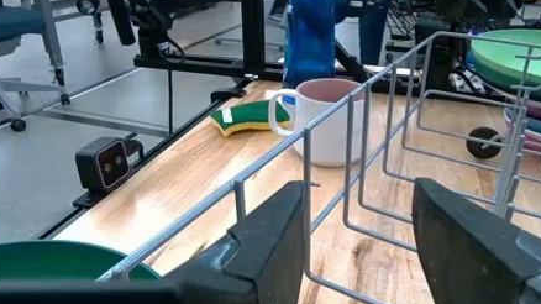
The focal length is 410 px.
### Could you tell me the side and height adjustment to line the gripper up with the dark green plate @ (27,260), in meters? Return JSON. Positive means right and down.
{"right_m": -0.204, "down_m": 0.115}

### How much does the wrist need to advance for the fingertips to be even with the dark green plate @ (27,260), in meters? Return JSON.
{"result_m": 0.125}

